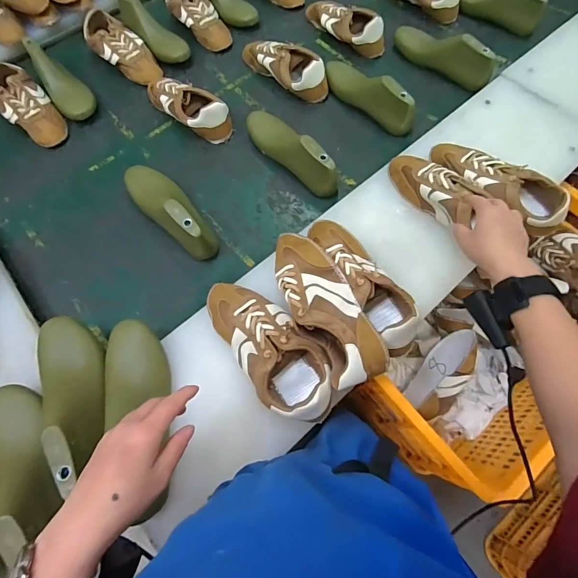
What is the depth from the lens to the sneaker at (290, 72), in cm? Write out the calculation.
Edges: (246, 45), (328, 95)
Physical size across the view: about 21.9 cm
Size in the image = sqrt((328 - 246)^2 + (95 - 45)^2) = 96 px
Focal length: about 360 px
Distance = focal length * physical size / size in the image = 360 * 21.9 / 96 = 82.1 cm
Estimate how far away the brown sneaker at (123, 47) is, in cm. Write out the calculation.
Edges: (85, 16), (161, 78)
Physical size across the view: about 23.5 cm
Size in the image = sqrt((161 - 85)^2 + (78 - 16)^2) = 98 px
Distance = focal length * physical size / size in the image = 360 * 23.5 / 98 = 86.3 cm
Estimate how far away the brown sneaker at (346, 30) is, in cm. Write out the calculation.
Edges: (308, 5), (384, 51)
Physical size across the view: about 21.9 cm
Size in the image = sqrt((384 - 308)^2 + (51 - 5)^2) = 89 px
Distance = focal length * physical size / size in the image = 360 * 21.9 / 89 = 88.6 cm
